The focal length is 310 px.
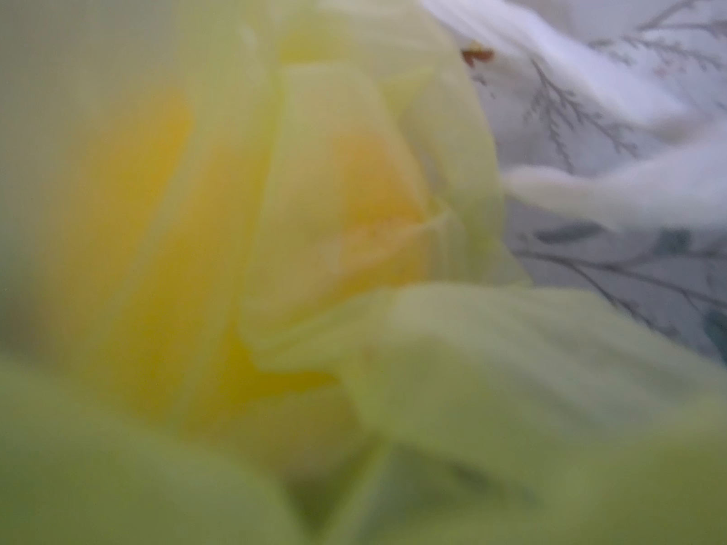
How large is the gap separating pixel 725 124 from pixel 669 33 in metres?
0.043

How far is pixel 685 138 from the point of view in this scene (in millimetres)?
98

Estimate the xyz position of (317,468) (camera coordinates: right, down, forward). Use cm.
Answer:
(-1.2, 4.9, 8.4)

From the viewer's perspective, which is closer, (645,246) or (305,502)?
(305,502)

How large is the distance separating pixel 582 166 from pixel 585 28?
0.060 meters

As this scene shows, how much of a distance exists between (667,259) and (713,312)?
20 mm

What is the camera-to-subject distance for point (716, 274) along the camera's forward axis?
9.0 centimetres

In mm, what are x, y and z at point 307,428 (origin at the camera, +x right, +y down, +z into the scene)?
(-17, 45, 97)

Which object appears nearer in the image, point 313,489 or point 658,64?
point 313,489

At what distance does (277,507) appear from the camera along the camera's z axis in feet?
0.211

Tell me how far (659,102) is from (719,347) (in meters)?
0.082

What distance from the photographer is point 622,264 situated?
97mm

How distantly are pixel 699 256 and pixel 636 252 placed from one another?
0.75 inches

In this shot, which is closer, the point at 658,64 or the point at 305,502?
the point at 305,502

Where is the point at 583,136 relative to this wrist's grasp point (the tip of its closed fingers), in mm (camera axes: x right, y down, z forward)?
(73, -96, 10)

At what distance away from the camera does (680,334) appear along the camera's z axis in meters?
0.089

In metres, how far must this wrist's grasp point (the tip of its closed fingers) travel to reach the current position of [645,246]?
0.105

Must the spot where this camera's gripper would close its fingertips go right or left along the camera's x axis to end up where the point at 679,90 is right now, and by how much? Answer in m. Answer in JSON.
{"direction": "right", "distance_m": 0.110}

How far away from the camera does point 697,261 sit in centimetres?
9.2

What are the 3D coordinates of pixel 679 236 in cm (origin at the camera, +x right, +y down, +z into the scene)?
(10.7, -1.1, 9.4)

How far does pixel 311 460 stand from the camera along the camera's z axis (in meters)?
0.083

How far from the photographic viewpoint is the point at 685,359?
84 millimetres

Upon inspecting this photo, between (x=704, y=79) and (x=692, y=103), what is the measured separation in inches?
0.48

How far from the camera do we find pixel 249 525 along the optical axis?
0.210 feet
